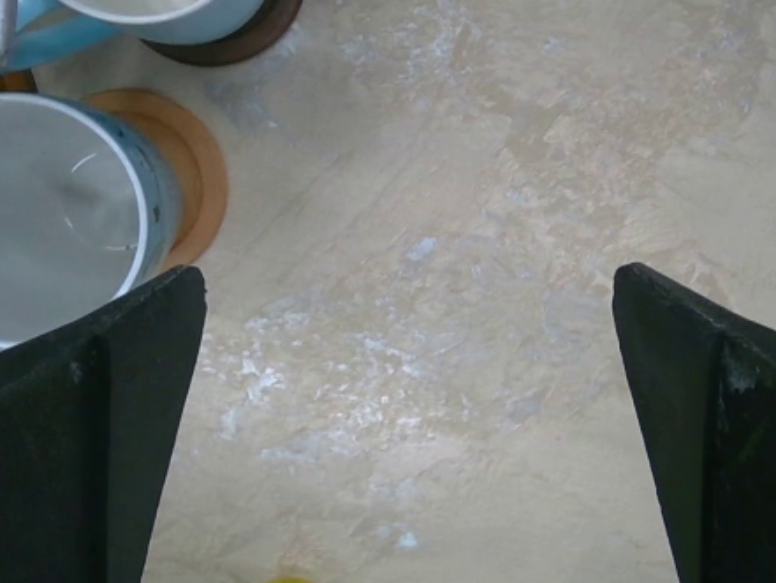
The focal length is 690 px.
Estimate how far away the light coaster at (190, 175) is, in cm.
31.7
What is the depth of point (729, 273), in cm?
35.9
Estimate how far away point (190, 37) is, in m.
0.258
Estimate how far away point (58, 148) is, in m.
0.282
